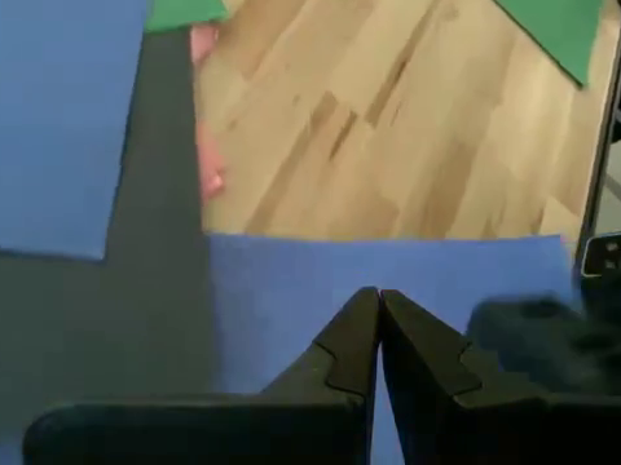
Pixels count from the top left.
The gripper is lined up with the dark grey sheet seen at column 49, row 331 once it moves 13.4 cm left and 4.4 cm down.
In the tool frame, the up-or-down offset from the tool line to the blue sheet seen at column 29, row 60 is 6.7 cm up.
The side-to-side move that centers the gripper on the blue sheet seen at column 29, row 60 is 15.7 cm left.
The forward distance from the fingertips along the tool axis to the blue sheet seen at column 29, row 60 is 11.7 cm.
